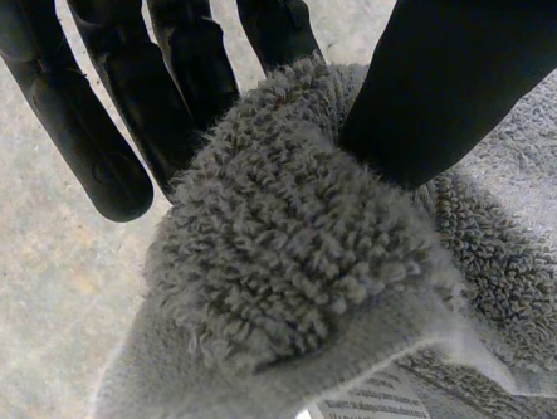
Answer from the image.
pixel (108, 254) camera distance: 595 millimeters
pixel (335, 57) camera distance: 701 millimeters
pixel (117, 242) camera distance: 597 millimeters
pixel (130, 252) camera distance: 603 millimeters
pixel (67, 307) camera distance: 585 millimeters
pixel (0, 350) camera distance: 562 millimeters
